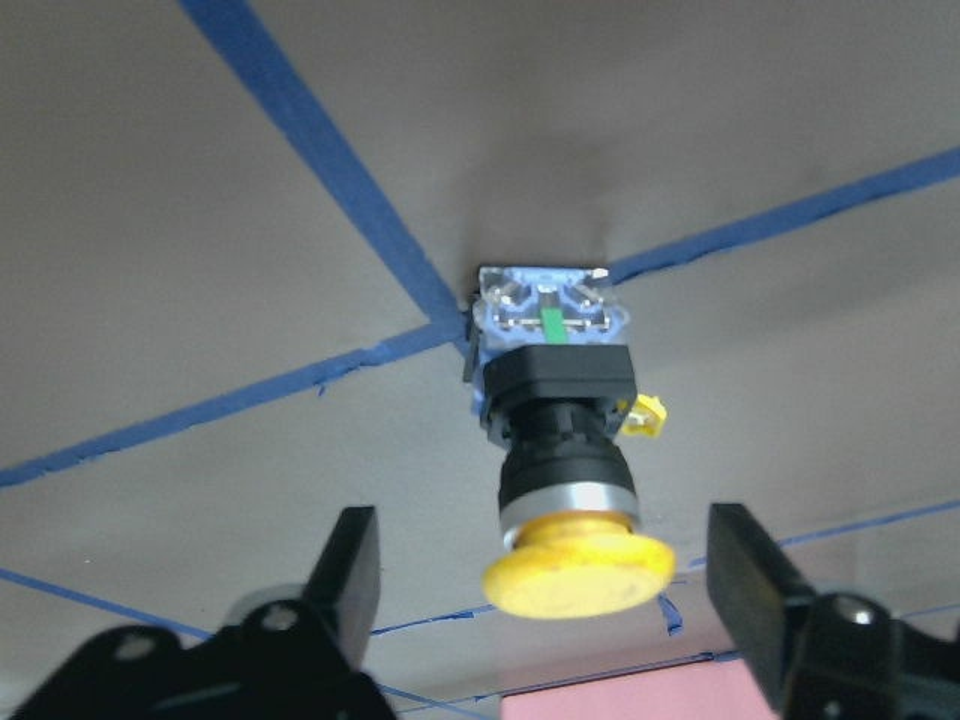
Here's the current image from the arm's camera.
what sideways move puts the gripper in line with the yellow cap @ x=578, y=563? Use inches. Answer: 0.2 inches to the right
